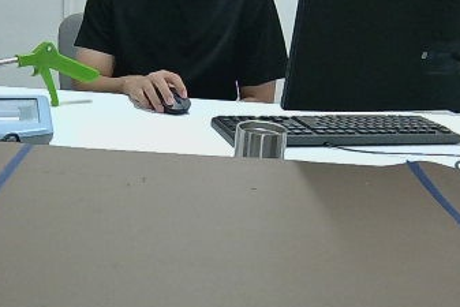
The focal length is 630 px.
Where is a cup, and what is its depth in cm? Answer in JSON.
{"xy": [261, 139], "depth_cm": 69.6}
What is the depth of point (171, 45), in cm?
143.4
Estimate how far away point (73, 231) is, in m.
0.47
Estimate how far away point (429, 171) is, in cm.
66.3
